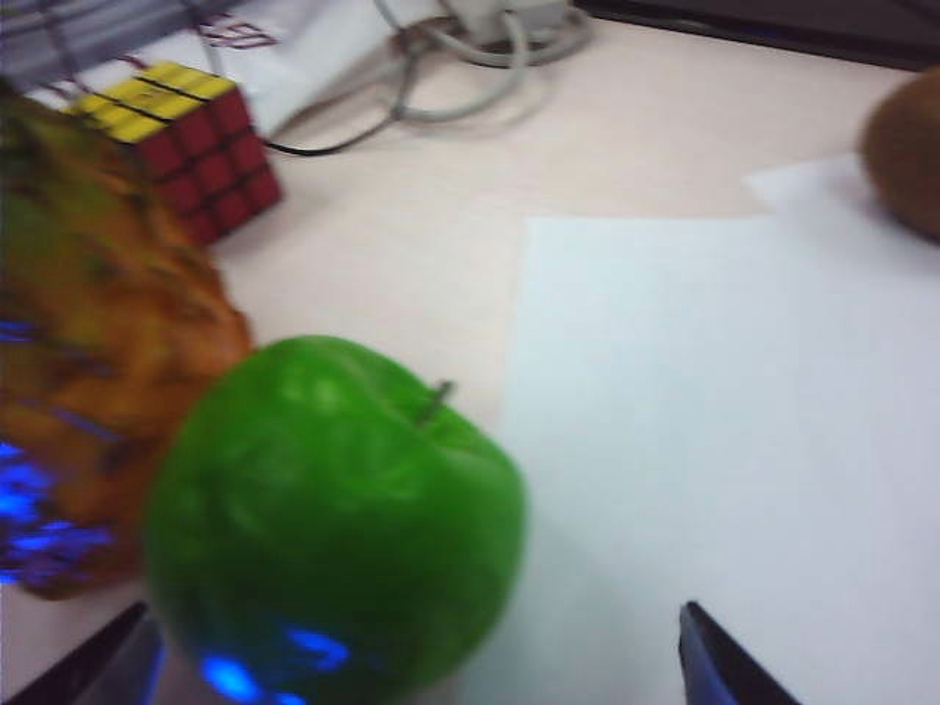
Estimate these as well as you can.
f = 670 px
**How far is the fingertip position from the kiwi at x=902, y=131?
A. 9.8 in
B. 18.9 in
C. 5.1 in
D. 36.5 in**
A

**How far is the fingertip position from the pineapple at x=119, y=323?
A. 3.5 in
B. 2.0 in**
A

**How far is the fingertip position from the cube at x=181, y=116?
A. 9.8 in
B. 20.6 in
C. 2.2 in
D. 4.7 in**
A

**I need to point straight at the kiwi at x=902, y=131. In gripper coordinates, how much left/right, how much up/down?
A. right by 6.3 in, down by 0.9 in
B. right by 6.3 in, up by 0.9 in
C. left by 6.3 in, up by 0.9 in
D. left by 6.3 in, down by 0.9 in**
B

